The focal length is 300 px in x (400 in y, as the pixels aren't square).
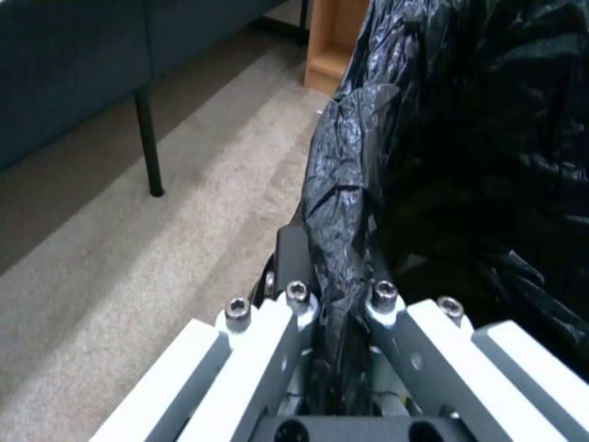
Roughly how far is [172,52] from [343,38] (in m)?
0.902

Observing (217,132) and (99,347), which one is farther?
(217,132)

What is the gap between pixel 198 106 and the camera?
89.2 centimetres

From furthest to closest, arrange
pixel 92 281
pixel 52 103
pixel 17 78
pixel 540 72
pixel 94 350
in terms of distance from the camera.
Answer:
pixel 92 281
pixel 94 350
pixel 52 103
pixel 17 78
pixel 540 72

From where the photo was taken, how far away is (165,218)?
1.988 ft

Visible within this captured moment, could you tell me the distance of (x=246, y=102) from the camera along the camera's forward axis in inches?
37.40

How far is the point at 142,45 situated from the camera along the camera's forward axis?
1.555ft

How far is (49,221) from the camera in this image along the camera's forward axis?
55.9 centimetres

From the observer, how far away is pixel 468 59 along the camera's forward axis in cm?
16.4

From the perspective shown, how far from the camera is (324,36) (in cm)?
111.7

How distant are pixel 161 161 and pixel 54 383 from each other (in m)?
0.412

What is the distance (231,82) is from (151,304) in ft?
2.300

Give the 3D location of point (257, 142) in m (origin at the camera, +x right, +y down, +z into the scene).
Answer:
(-0.097, -0.158, 0.821)

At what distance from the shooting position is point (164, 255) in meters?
0.550

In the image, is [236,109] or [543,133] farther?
[236,109]

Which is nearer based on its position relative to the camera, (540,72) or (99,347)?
(540,72)

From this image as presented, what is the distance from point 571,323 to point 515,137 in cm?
9.1

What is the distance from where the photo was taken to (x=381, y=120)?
12.7 cm

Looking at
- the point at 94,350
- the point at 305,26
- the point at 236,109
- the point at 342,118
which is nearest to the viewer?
the point at 342,118

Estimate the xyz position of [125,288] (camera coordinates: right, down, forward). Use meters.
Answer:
(-0.280, 0.086, 0.497)

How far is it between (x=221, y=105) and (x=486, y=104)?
33.07 inches

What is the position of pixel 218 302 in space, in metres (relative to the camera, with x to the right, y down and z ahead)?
(-0.126, 0.104, 0.506)

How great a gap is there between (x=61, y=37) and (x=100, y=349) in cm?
31.3
